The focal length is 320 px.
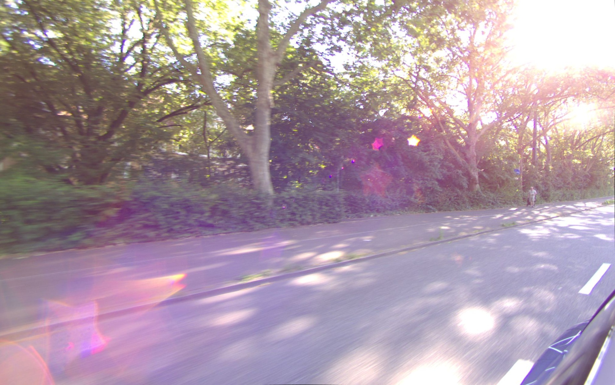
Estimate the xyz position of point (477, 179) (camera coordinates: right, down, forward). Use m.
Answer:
(12.40, -0.66, 22.65)

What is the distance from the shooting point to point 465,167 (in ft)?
72.0

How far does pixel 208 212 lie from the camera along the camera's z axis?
946cm

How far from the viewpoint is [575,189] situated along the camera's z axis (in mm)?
43512

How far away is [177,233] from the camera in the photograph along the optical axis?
28.4 feet

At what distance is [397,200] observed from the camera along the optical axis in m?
19.0

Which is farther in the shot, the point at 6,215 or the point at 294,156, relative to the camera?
the point at 294,156

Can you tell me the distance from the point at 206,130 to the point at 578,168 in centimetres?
5280

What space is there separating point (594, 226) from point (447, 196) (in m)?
8.08

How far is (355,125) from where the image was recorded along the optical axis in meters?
19.5

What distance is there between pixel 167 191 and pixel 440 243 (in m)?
7.83

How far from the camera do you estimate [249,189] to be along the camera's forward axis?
10519 millimetres

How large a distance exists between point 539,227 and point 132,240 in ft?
48.3

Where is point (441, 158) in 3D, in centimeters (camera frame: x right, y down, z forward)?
(911, -193, 2099)

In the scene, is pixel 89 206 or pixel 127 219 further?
pixel 127 219

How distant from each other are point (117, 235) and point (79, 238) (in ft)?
2.48

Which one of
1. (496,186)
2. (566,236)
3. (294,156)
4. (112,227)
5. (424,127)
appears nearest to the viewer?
(112,227)

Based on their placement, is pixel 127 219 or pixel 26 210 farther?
pixel 127 219

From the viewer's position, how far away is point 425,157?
18.5m

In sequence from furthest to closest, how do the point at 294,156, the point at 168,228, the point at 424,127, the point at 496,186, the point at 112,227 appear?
the point at 496,186, the point at 424,127, the point at 294,156, the point at 168,228, the point at 112,227

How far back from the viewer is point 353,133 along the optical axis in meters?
17.2

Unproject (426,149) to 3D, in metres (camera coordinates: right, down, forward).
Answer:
(7.94, -2.44, 20.48)

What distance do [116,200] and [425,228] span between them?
961 cm
